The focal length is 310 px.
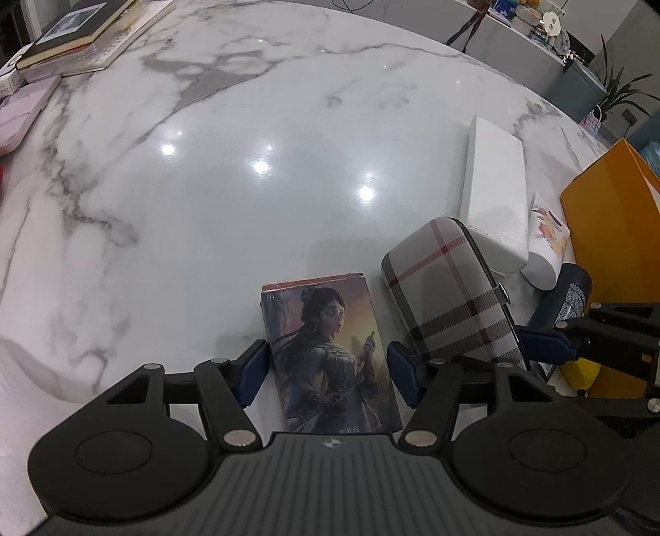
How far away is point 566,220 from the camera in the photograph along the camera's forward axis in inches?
10.60

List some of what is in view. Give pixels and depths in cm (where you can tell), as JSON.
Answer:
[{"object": "orange bin", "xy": [610, 230]}, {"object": "picture box", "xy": [330, 349], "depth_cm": 13.8}]

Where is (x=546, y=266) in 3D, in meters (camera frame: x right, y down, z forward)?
(0.167, -0.007, 0.198)

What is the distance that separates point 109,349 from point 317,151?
0.202m

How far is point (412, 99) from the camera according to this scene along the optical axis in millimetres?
280

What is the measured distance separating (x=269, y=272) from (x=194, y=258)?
0.048 metres

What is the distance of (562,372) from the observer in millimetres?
199

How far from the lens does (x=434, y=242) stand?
14.9 centimetres

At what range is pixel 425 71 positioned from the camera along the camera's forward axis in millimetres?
316

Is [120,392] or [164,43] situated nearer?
[120,392]

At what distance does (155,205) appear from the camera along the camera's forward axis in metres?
0.183

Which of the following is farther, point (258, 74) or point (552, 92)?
point (552, 92)

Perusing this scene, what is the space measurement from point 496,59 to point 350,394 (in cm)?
182.5

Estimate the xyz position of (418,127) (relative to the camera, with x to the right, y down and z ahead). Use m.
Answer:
(0.083, -0.142, 0.263)

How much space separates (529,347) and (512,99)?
407 mm

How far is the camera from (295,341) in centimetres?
13.8

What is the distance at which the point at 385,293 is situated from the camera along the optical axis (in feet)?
0.634
